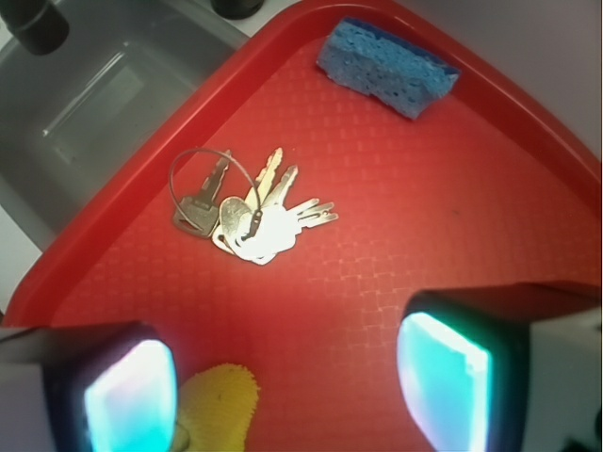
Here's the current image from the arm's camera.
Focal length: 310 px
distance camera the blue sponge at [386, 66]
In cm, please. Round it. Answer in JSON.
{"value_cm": 15}

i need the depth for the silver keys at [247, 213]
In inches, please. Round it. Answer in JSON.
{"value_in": 6}

